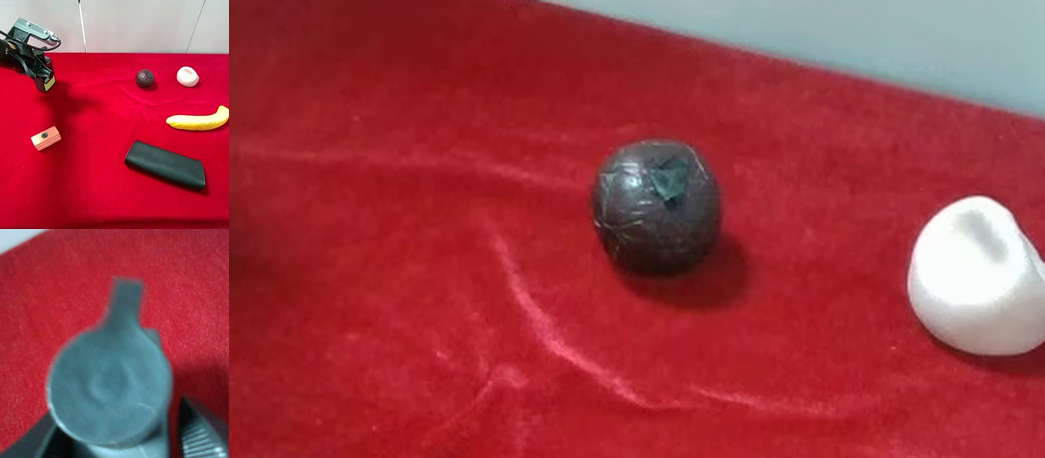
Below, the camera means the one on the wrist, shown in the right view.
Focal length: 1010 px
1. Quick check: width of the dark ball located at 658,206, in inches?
2.0 inches
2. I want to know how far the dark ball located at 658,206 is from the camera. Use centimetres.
36.7 centimetres
